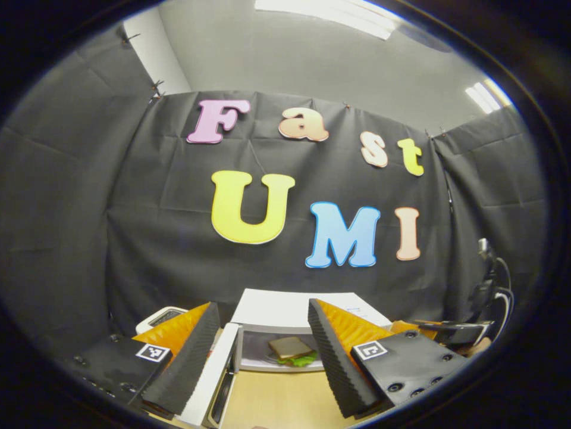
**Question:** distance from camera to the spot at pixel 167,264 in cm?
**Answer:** It's 65.4cm away.

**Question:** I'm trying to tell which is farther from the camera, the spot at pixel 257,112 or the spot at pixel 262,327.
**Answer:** Farther: the spot at pixel 257,112

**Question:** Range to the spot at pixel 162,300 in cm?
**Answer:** 63.9cm or so.

